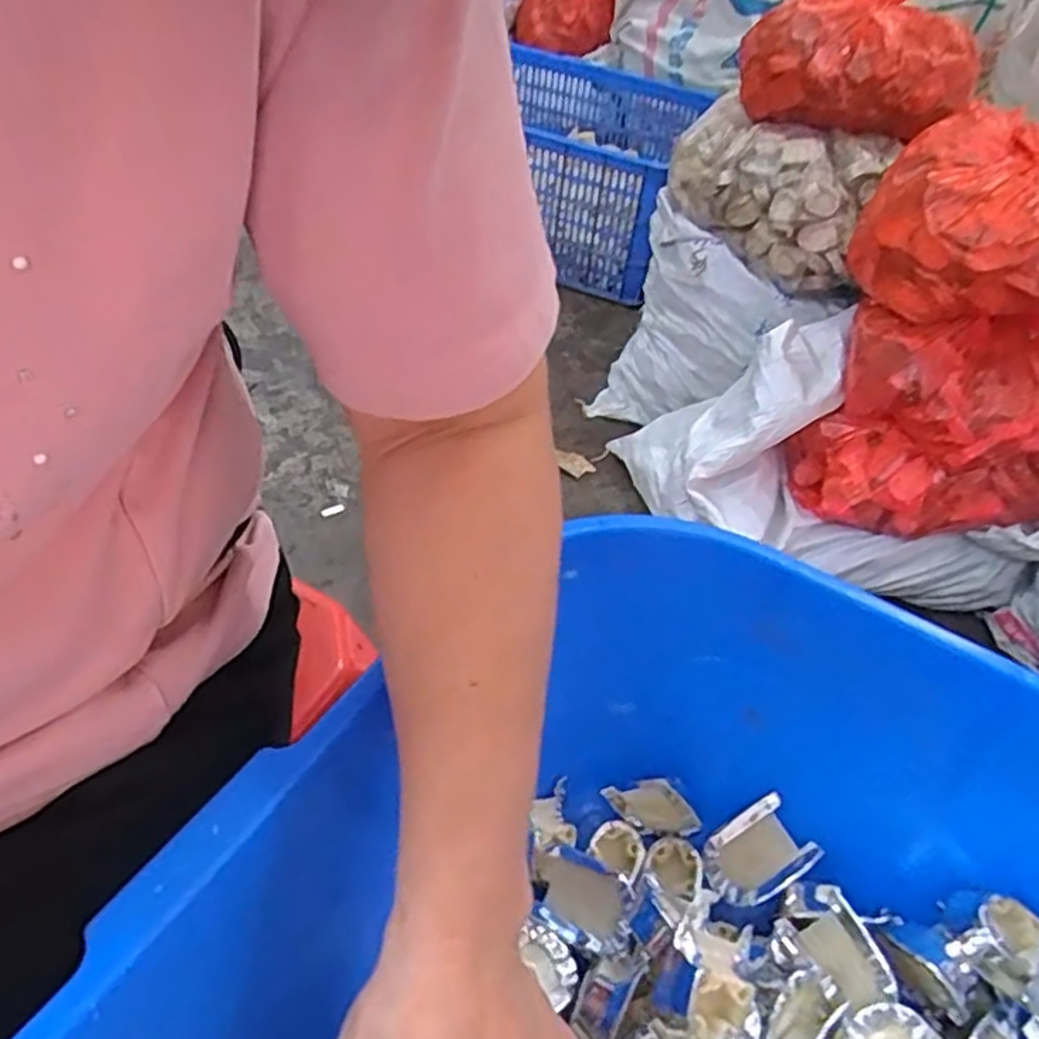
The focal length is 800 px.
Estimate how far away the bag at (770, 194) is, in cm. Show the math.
Endpoints: (672, 154), (858, 218)
Actual span ≈ 29.3 cm
Span in the image = √((858 − 672)² + (218 − 154)²) = 197 px
Depth = focal length × actual span / span in the image = 800 × 29.3 / 197 = 119.0 cm
